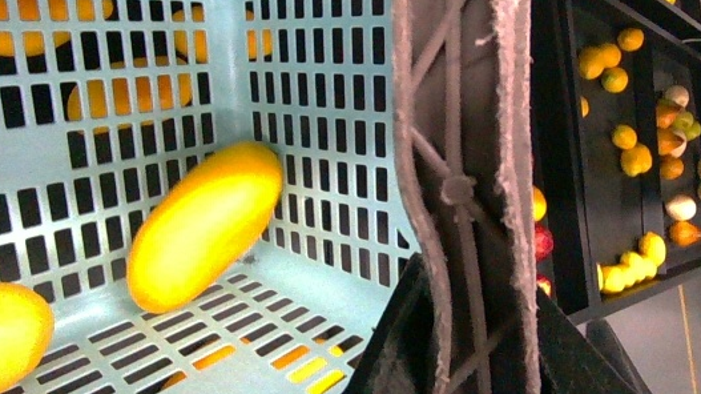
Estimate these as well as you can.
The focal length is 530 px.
[INFO] the elongated yellow mango near 217,212 observed depth: 301 mm
[INFO] the elongated yellow mango near 217,212 width across: 54 mm
[INFO] the elongated yellow mango near 217,212 len: 111 mm
